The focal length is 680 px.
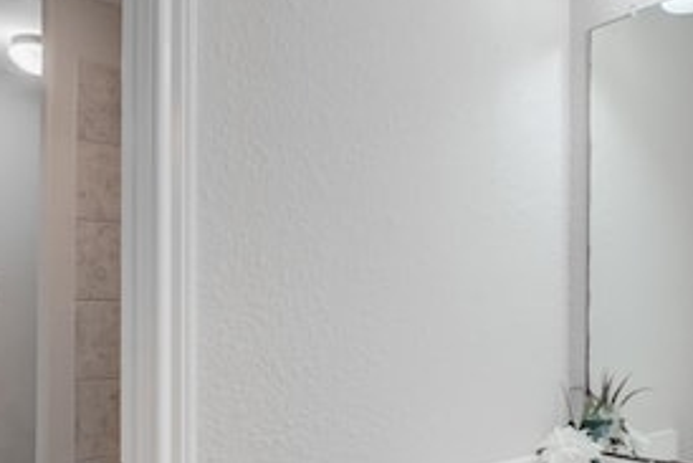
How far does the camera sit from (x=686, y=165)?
171 cm

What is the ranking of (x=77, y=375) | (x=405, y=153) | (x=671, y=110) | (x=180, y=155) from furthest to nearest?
(x=77, y=375)
(x=671, y=110)
(x=405, y=153)
(x=180, y=155)

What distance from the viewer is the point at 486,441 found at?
1.53m

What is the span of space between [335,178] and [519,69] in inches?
26.0

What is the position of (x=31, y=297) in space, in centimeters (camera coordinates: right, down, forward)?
(-163, 36, 351)

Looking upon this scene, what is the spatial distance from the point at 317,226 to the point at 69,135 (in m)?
1.84

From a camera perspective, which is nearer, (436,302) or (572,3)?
(436,302)

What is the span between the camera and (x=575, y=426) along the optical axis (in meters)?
1.71

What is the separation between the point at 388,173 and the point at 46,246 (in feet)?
5.90

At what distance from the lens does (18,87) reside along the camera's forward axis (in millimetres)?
3694

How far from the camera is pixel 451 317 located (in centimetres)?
149

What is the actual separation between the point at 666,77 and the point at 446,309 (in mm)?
830

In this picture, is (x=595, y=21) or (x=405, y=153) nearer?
(x=405, y=153)

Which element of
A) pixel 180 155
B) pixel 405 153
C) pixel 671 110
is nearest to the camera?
pixel 180 155

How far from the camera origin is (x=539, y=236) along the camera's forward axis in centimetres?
173

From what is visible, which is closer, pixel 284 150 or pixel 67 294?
pixel 284 150

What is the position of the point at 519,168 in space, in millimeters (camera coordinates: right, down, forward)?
(424, -144, 1692)

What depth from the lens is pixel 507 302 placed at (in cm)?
162

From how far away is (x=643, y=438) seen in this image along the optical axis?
161cm

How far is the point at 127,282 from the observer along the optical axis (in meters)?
1.15

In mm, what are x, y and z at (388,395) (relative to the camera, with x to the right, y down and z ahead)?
(86, 343, 1359)

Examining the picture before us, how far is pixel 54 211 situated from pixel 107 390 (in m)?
0.75

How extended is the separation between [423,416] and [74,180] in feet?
6.32
